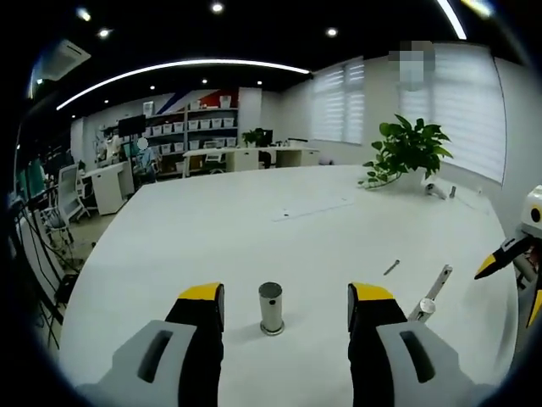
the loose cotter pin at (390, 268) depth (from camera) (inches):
9.5
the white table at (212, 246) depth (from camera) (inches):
11.7
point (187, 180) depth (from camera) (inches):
29.8
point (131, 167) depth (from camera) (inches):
95.6
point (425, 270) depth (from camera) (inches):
8.8
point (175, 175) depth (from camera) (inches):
161.9
